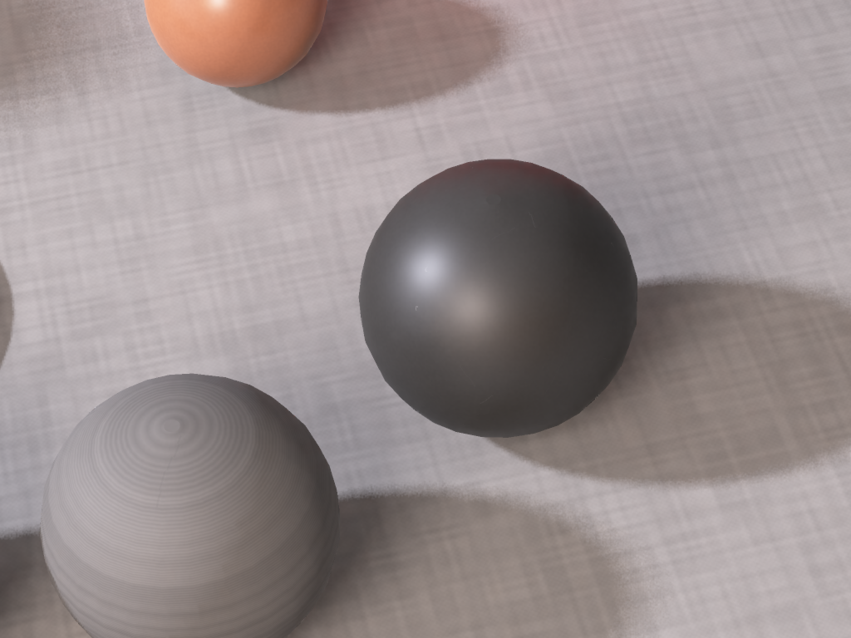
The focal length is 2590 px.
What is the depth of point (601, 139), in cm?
59.8
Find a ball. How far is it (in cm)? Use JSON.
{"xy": [189, 514], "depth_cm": 46.4}
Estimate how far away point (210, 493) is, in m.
0.465
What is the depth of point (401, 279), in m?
0.507
